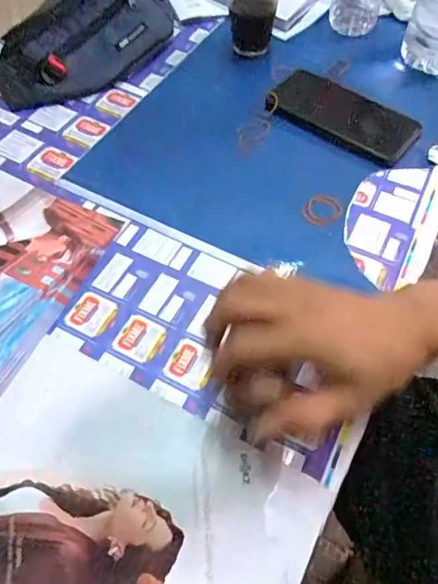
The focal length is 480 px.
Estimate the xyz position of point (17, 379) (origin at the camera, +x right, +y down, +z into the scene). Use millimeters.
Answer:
(-156, 67, 379)

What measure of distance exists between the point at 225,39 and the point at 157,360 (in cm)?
43.5

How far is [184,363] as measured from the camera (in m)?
0.38

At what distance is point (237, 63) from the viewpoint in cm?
59.1

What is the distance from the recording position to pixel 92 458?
0.34 m

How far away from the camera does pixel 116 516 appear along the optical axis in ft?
1.03

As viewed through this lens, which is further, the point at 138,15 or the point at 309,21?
the point at 309,21

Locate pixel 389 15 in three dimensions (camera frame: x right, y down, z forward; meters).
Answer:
(0.236, -0.382, 0.633)

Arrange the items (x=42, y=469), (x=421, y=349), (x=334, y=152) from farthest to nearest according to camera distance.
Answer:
(x=334, y=152), (x=42, y=469), (x=421, y=349)

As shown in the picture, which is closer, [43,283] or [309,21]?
[43,283]

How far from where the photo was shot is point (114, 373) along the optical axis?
14.86 inches

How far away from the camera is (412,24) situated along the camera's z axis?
1.917 ft

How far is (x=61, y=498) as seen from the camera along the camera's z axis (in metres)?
0.32

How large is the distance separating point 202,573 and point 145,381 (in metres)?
0.13

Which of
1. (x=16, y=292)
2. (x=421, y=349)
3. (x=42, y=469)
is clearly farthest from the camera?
(x=16, y=292)

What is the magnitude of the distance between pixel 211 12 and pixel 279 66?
0.531ft

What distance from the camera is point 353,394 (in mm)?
286

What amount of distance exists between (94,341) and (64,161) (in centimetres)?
21.9

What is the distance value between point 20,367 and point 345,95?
44.5cm

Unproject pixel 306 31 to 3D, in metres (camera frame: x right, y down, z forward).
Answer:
(0.116, -0.349, 0.616)

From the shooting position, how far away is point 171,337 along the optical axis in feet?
1.30

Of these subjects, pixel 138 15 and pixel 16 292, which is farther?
pixel 138 15

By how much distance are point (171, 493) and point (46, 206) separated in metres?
0.29
